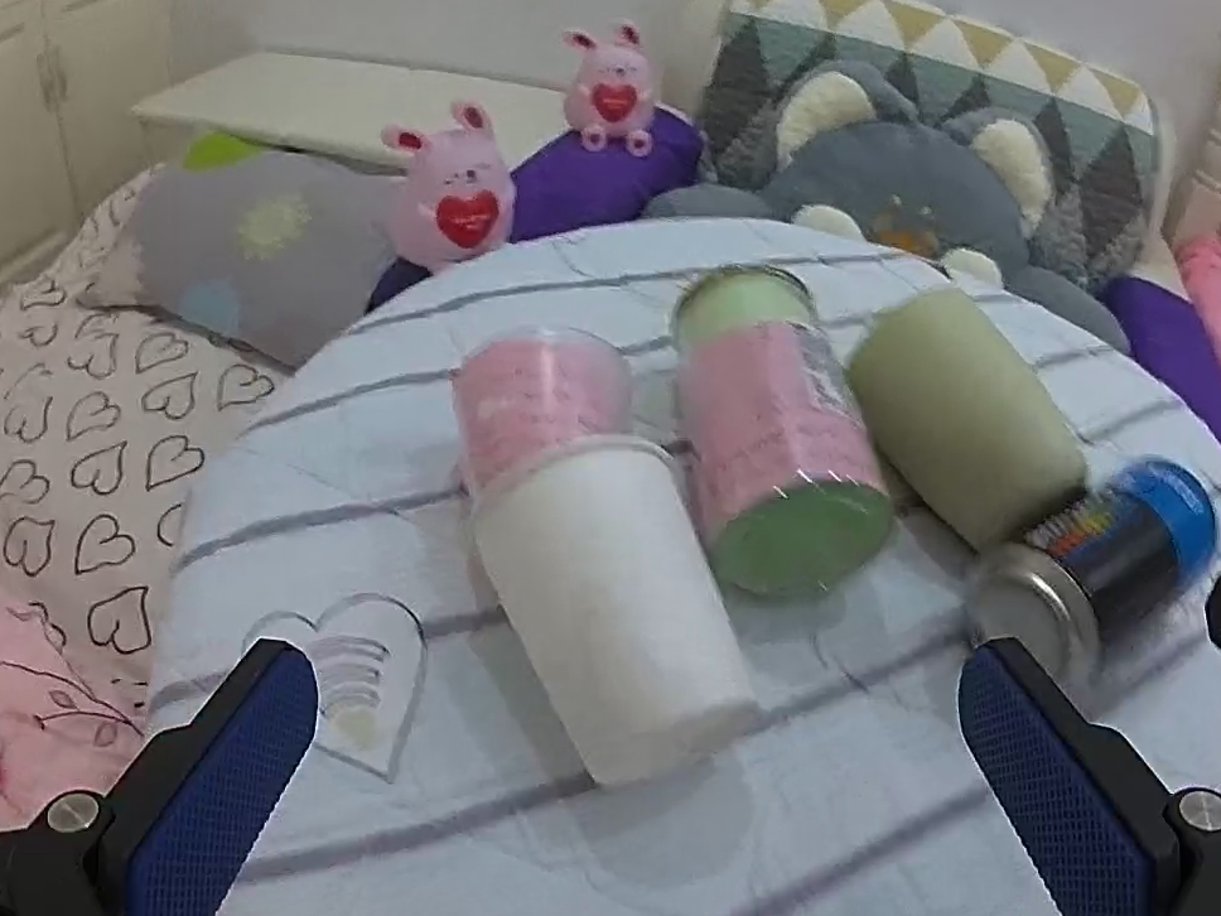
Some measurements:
If the image were wrongly displayed as its mirror image, which way would one look from the green lid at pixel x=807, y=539 to find the white paper cup at pixel x=589, y=550, right or left?
Answer:
right
If this shot were displayed unmirrored, unlike a selfie preview, is the pink plastic cup at pixel x=526, y=391 on the right or left of the green lid?
Answer:
left
